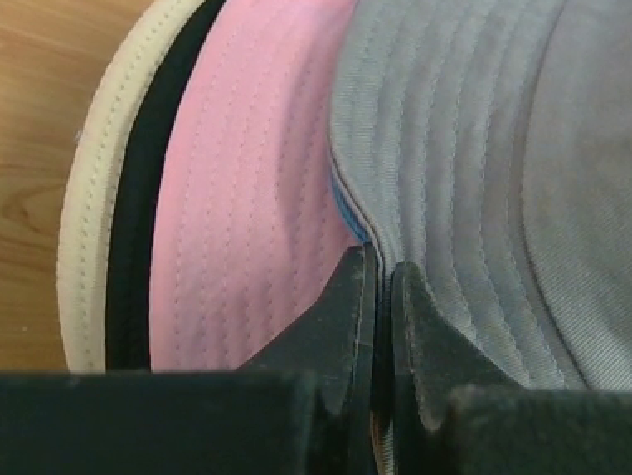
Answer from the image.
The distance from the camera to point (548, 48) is 6.4 inches.
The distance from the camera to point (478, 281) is 5.9 inches.
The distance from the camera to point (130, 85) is 6.6 inches.
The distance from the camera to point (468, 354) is 3.5 inches.
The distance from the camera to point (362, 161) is 6.1 inches.
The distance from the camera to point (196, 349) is 6.3 inches.
